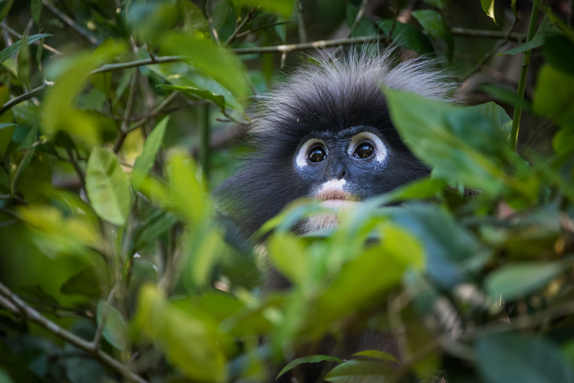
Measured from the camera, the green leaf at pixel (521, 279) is 0.44 m away.
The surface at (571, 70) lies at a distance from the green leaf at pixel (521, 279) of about 0.16 m.
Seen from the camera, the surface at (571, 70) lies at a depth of 0.49 m.
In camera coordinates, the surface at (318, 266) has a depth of 0.47 m.
